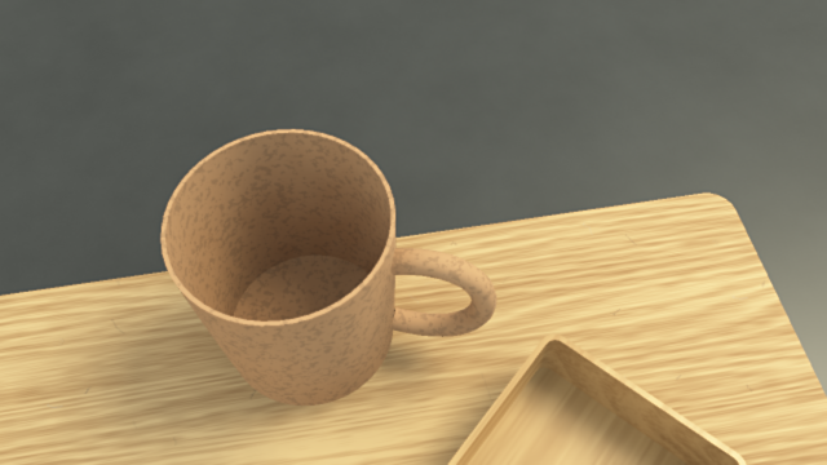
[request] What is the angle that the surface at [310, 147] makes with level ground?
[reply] 89 degrees
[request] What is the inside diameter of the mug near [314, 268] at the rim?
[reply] 8.0 centimetres
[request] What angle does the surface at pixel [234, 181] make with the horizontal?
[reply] 88 degrees
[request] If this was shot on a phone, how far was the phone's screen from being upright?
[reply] 58 degrees
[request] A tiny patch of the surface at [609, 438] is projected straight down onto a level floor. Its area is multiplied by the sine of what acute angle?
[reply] 90 degrees
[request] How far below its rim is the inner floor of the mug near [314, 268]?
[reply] 8.8 centimetres
